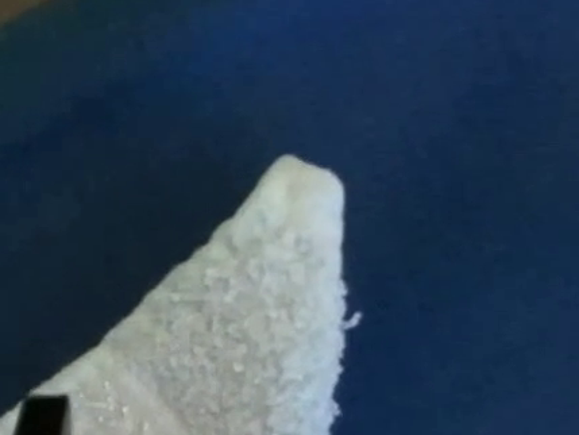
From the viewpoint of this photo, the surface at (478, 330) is 0.22 meters away.
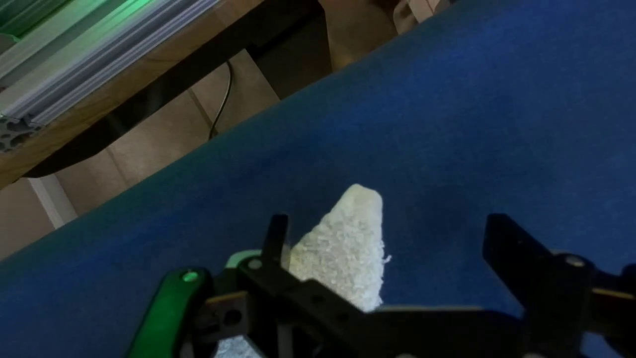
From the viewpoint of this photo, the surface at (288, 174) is 0.18 meters away.
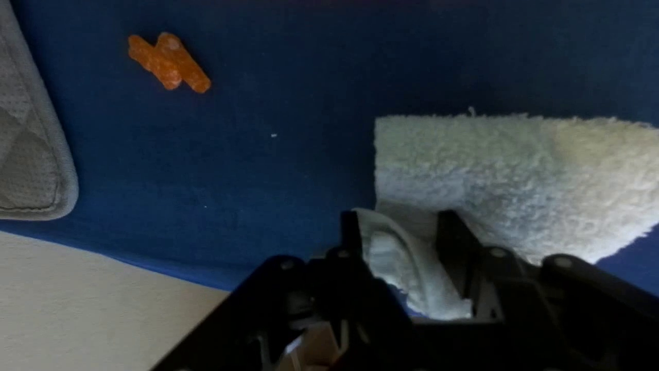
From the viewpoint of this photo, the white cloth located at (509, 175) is 0.14 meters away.
